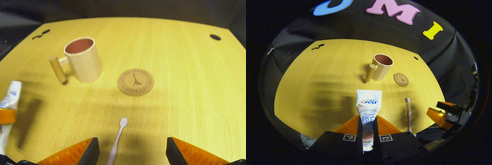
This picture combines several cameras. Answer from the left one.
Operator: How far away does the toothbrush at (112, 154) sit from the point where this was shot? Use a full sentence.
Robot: Measured from the camera, the toothbrush at (112, 154) is 22cm away.
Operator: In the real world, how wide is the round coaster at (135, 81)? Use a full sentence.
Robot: The span of the round coaster at (135, 81) from edge to edge is 9cm.
